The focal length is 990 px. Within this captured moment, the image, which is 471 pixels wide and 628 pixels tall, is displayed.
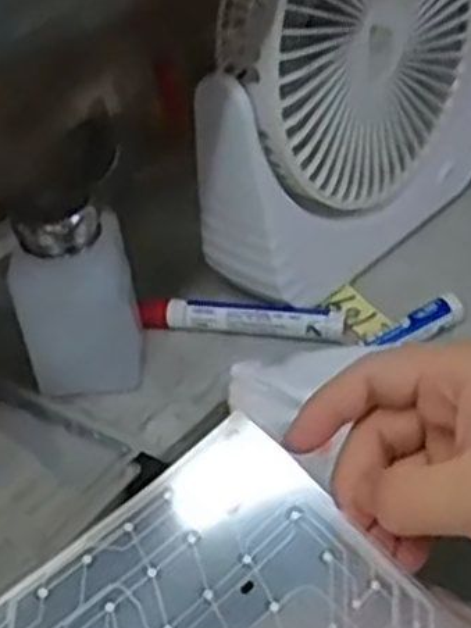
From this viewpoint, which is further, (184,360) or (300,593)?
(184,360)

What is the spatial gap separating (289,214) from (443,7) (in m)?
0.15

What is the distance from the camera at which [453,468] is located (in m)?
0.33

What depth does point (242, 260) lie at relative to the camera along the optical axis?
54.5 cm

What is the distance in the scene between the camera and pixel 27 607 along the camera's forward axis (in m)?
0.32

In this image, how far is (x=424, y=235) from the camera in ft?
1.95

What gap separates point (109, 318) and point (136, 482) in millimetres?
92

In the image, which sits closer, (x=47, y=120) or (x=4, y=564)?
(x=4, y=564)

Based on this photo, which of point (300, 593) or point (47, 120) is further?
point (47, 120)

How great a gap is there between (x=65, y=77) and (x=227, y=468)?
1.573 ft

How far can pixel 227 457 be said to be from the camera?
35.9 centimetres

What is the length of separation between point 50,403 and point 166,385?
62 millimetres

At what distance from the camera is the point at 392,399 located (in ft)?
1.18

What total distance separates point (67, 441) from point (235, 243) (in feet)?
0.47

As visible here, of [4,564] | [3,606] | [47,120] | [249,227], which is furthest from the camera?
[47,120]

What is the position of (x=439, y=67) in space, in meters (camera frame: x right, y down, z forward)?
(0.115, -0.136, 0.574)

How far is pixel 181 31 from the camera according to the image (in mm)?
734

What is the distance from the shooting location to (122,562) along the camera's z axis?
0.34 metres

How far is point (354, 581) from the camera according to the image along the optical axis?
33.6 centimetres

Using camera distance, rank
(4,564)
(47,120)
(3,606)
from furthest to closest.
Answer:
(47,120)
(4,564)
(3,606)

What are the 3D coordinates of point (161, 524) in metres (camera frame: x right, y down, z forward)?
(-0.026, 0.075, 0.345)

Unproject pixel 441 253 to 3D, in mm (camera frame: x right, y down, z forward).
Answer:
(120, -34, 584)

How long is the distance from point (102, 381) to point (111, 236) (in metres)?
0.07
